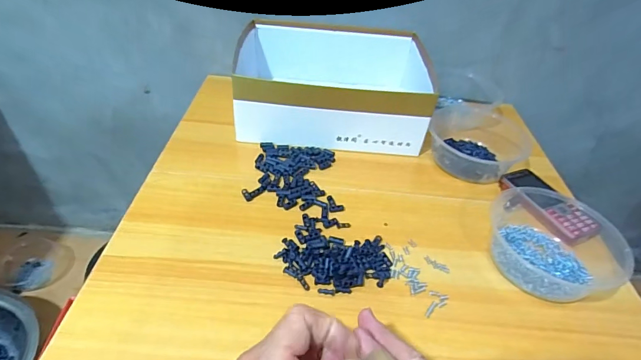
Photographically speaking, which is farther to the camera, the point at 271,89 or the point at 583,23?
the point at 583,23

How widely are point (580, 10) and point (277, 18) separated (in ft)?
1.715

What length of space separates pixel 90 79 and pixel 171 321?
0.598 m

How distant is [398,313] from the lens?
397 millimetres

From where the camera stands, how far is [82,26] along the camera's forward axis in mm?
698

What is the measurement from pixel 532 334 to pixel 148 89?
29.95 inches

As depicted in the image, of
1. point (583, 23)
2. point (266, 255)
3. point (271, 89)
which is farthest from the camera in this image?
point (583, 23)

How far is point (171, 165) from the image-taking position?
548mm

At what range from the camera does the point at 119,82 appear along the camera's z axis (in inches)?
30.23

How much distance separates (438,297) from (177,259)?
0.938 ft

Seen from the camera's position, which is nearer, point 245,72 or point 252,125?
point 252,125

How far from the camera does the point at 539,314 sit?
0.415 metres

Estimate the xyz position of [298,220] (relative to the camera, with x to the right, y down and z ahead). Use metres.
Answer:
(-0.027, 0.050, 0.479)

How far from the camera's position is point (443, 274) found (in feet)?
1.439

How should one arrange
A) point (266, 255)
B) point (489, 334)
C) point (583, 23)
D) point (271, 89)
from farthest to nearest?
point (583, 23) > point (271, 89) > point (266, 255) > point (489, 334)

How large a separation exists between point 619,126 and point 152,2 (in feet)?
3.149

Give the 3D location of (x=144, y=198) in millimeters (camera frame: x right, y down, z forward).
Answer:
(-224, 24, 495)

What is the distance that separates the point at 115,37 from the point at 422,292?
682mm

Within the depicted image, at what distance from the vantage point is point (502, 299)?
1.389 ft

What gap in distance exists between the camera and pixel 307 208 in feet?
1.628

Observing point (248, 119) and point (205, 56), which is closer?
point (248, 119)

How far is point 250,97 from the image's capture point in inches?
21.93

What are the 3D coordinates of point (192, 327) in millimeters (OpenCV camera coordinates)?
(-121, 140, 369)
